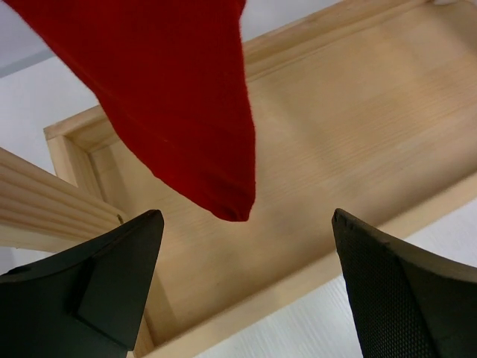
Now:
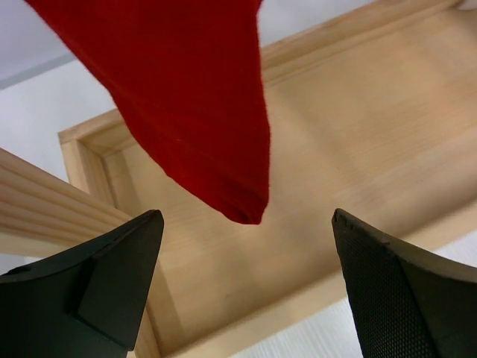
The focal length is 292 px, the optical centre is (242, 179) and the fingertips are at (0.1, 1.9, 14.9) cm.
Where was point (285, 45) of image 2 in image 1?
[268, 39]
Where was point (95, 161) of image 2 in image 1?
[82, 156]
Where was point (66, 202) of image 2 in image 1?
[58, 196]
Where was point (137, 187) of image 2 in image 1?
[125, 181]
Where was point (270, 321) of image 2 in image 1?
[260, 304]
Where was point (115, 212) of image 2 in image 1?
[105, 205]
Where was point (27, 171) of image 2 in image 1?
[22, 167]
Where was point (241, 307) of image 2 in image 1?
[232, 294]
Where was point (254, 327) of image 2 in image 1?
[245, 311]
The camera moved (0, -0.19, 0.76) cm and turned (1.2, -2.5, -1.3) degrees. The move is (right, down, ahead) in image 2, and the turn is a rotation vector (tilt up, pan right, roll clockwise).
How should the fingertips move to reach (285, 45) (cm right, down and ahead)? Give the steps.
In image 1: (268, 39)
Lens distortion: small
Corrected for the turn = (268, 39) rotated by (-1.2, 2.5, 1.3) degrees = (284, 47)
Disparity in y = 47 - 45 = 2 px, too small to triangulate
Depth ≈ 29.2 cm
Right of the camera = (x - centre x) · depth / focal length = (285 - 242) · 29.2 / 292 = 4.3 cm
Down from the camera = (y - centre y) · depth / focal length = (45 - 179) · 29.2 / 292 = -13.4 cm
Offset = (right, down, depth) - fingertips = (4.3, -13.4, 29.2) - (0.1, 1.9, 14.9) = (4.2, -15.3, 14.3) cm
If I closed now, would that point be between the fingertips? no
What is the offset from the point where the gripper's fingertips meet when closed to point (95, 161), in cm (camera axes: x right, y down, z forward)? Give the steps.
In image 1: (82, 156)
Lens distortion: small
Corrected for the turn = (82, 156) rotated by (-1.2, 2.5, 1.3) degrees = (99, 159)
Disparity in x = 99 - 95 = 4 px, too small to triangulate
Depth ≈ 28.8 cm
Right of the camera ≈ -14.7 cm
Down from the camera ≈ -1.8 cm
Offset = (right, down, depth) - fingertips = (-14.7, -1.8, 28.8) - (0.1, 1.9, 14.9) = (-14.8, -3.7, 13.9) cm
If I closed now, would that point be between the fingertips? no
